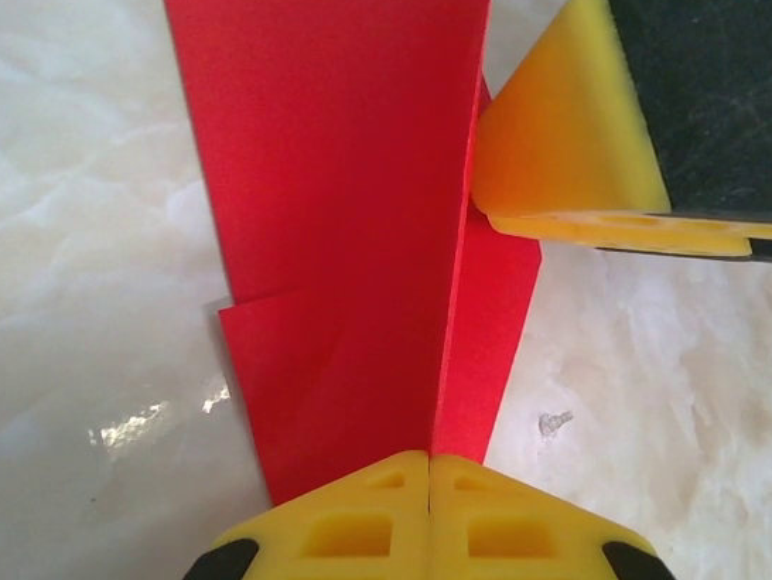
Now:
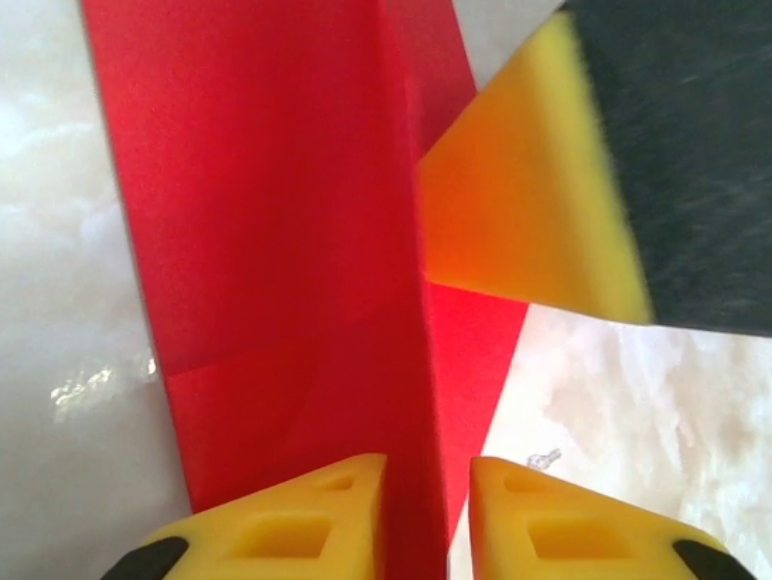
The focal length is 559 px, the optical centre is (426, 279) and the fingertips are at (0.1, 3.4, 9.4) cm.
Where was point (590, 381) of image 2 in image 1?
[601, 355]
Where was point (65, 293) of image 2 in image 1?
[152, 245]
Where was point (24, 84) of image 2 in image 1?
[126, 94]
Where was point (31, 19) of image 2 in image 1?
[132, 47]
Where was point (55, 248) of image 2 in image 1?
[147, 214]
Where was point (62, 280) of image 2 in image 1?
[151, 236]
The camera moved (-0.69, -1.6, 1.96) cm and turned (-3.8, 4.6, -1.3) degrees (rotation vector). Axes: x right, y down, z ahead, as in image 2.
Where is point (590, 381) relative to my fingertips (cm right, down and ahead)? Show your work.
In image 1: (601, 355)
Lens distortion: small
With the camera's turn undone = (601, 355) rotated by (3.8, -4.6, 1.3) degrees = (551, 320)
Shift in y = 320 - 381 = -61 px
Pixels from centre = 320 - 279 = 41 px
Depth = (focal length * move down - pixels from centre * move ahead) / shift = (559 * (-1.6) - 41 * 1.96) / (-61) = (-894.4 - 80.36) / (-61) = -974.76 / (-61) = 16.0 cm
Right of the camera = (x - centre x) * depth / focal length = (590 - 426) * 16.0 / 559 = 4.7 cm
Down from the camera = (y - centre y) * depth / focal length = (381 - 279) * 16.0 / 559 = 2.9 cm
Offset = (right, down, depth) - fingertips = (4.7, 2.9, 16.0) - (0.1, 3.4, 9.4) = (4.6, -0.5, 6.6) cm
Between the fingers? no
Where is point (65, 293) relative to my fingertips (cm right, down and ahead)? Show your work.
In image 1: (152, 245)
Lens distortion: small
With the camera's turn undone = (152, 245) rotated by (3.8, -4.6, 1.3) degrees = (93, 198)
Shift in y = 198 - 293 = -95 px
Pixels from centre = 198 - 279 = -81 px
Depth = (focal length * move down - pixels from centre * move ahead) / shift = (559 * (-1.6) - (-81) * 1.96) / (-95) = (-894.4 - (-158.76)) / (-95) = -735.64 / (-95) = 7.7 cm
Right of the camera = (x - centre x) * depth / focal length = (65 - 426) * 7.7 / 559 = -5.0 cm
Down from the camera = (y - centre y) * depth / focal length = (293 - 279) * 7.7 / 559 = 0.2 cm
Offset = (right, down, depth) - fingertips = (-5.0, 0.2, 7.7) - (0.1, 3.4, 9.4) = (-5.1, -3.2, -1.7) cm
Between the fingers? no
